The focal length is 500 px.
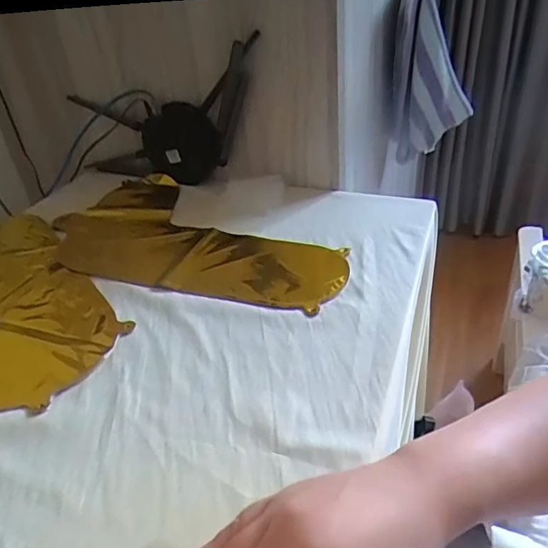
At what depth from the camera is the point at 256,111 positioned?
65.9 cm

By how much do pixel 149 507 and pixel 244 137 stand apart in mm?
504

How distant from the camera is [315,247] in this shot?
574 millimetres

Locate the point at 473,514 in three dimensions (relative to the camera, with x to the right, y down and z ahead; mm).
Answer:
(113, 136, 281)

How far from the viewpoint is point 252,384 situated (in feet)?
1.360

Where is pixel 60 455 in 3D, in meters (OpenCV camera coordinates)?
(-0.160, 0.136, 0.373)

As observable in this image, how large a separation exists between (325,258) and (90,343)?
0.854ft

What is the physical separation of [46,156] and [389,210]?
1.969 ft

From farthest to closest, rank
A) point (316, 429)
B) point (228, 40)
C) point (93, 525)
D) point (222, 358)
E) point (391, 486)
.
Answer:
point (228, 40) → point (222, 358) → point (316, 429) → point (93, 525) → point (391, 486)

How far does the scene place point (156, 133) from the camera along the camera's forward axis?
0.724m

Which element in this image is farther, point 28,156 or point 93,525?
point 28,156

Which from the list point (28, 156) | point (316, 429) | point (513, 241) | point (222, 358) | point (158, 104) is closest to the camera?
point (316, 429)

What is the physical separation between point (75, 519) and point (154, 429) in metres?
0.080

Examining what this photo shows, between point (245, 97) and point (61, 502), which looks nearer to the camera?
point (61, 502)

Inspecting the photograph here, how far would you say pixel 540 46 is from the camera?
202.6cm

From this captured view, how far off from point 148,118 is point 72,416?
1.519 feet

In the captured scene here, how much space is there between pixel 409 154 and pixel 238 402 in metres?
0.791

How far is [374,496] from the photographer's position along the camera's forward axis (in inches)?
10.27

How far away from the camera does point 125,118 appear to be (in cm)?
72.7

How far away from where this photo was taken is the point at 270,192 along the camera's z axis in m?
0.672

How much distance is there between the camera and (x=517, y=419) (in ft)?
1.118

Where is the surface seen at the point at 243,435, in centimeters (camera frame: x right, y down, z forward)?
(-2.3, 12.1, 37.2)
